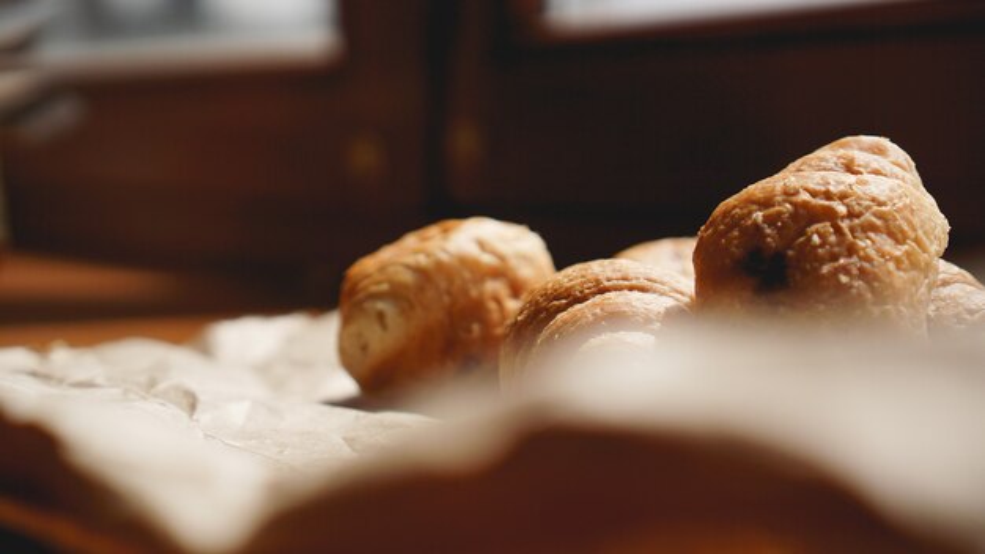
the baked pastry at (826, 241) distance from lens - 40.7 centimeters
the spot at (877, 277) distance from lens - 40.2 centimeters
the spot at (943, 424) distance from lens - 29.0 centimeters
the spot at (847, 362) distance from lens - 29.7 centimeters
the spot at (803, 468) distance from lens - 28.2 centimeters
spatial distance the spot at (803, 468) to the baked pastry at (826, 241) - 13.7 centimeters
